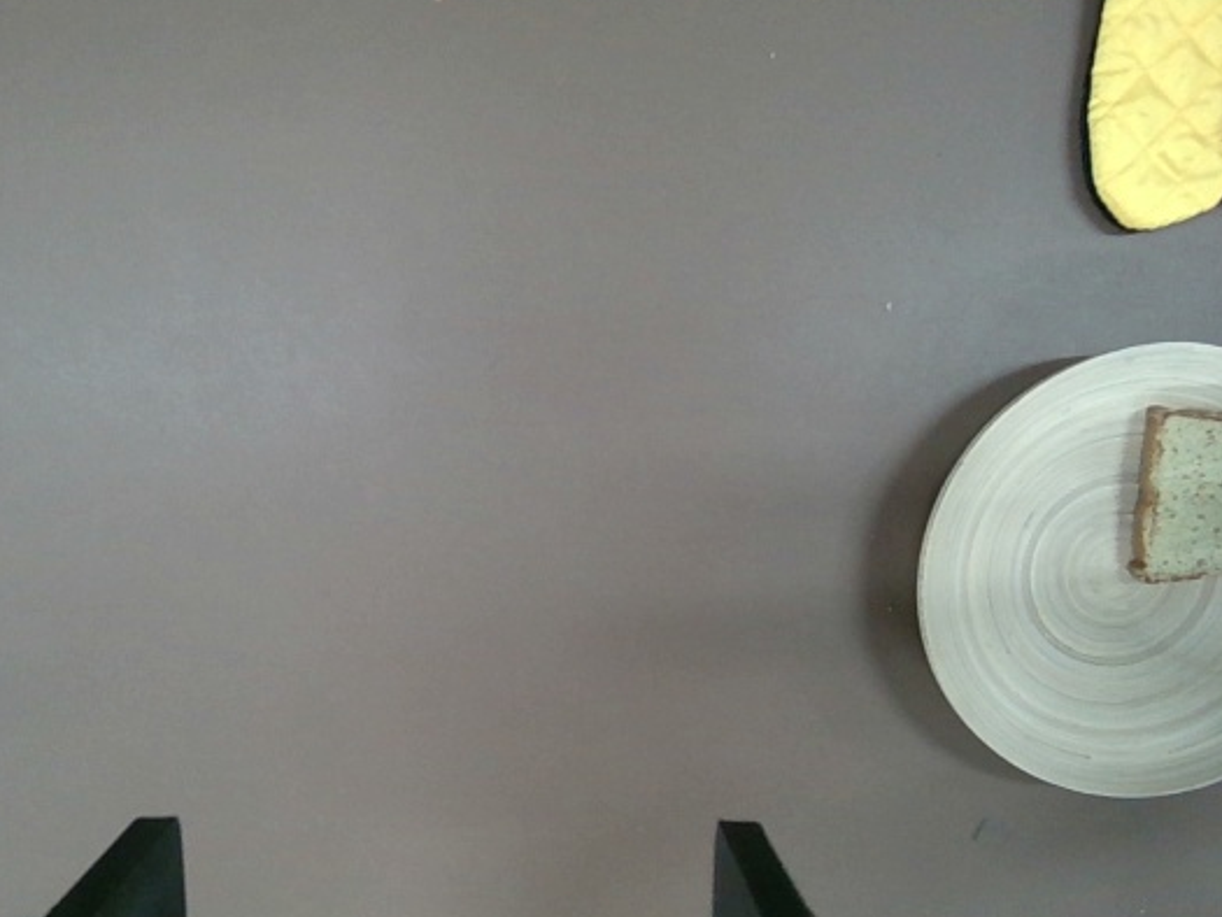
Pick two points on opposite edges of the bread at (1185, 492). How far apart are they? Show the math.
Real size ≈ 11.1 cm
Opposite edges: (1185, 408), (1185, 578)
Size in pixels = 578 − 408 = 170 px
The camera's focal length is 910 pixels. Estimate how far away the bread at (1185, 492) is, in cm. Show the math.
Distance from the camera = focal length × real size / size in pixels = 910 × 11.1 / 170 = 59.4 cm
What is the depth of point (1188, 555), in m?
0.58
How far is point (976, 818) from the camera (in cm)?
64.3
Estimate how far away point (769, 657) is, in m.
0.63
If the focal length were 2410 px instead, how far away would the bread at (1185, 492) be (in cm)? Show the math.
Distance from the camera = focal length × real size / size in pixels = 2410 × 11.1 / 170 = 157.4 cm
